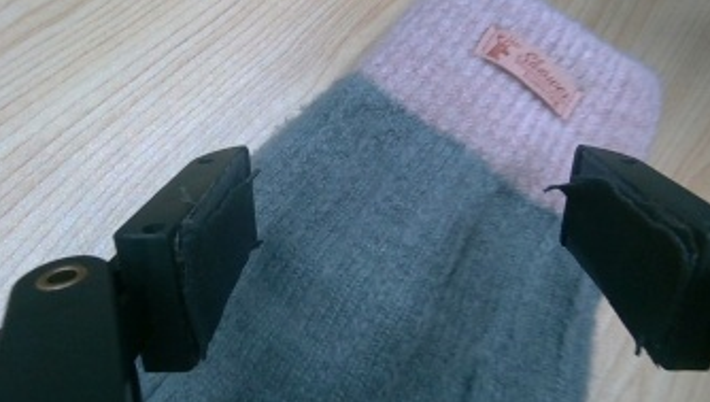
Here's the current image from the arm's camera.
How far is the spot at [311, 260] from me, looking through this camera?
About 4.5 inches from the camera.
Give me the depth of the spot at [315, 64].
Looks like 6.3 inches.
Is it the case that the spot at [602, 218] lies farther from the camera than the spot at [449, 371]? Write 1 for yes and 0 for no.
0
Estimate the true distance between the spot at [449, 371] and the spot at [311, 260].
That's roughly 1.7 inches.
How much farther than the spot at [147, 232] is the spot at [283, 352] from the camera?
The spot at [283, 352] is farther by 1.4 inches.
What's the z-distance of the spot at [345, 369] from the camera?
Around 4.2 inches.
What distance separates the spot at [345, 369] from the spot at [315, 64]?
roughly 4.0 inches
